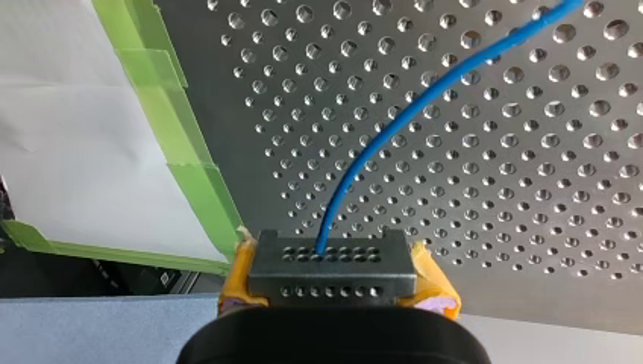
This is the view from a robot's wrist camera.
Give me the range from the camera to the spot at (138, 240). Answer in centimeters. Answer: 45.9 cm
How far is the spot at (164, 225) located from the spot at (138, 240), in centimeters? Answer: 5.6 cm
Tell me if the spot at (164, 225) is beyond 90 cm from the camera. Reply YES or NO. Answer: NO
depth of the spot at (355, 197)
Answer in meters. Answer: 0.319 m
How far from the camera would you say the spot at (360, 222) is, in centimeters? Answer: 33.6 cm
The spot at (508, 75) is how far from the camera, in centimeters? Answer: 22.8 cm
